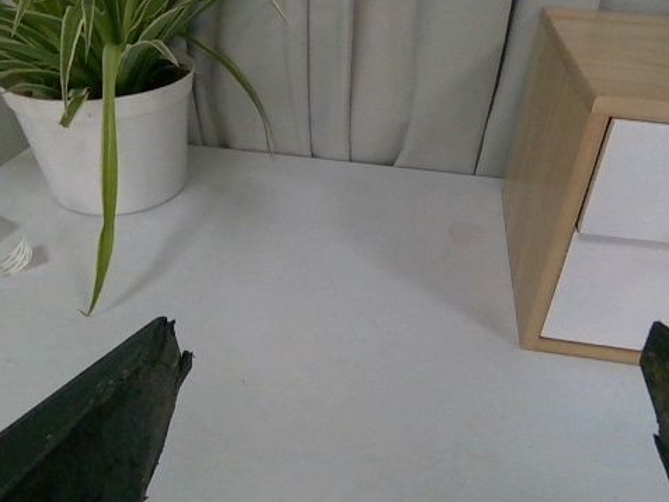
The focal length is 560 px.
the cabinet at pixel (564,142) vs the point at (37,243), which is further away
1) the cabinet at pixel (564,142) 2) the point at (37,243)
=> 2
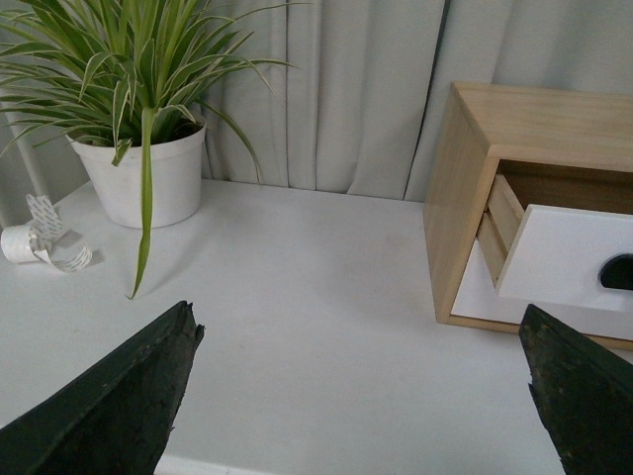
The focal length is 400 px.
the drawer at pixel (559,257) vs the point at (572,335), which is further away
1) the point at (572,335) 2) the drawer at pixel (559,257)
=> 2
